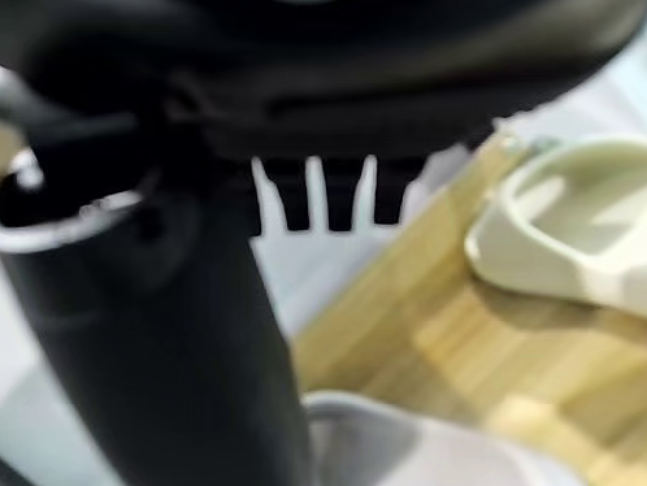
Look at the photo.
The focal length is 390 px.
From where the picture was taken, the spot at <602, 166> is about 21.6 cm away.
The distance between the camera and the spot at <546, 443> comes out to 18.5 cm.
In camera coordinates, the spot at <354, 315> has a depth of 36.1 cm.
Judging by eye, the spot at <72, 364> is 7.1 cm from the camera.
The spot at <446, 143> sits 6.5 cm from the camera.
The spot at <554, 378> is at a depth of 20.3 cm.
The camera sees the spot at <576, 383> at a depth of 19.2 cm.
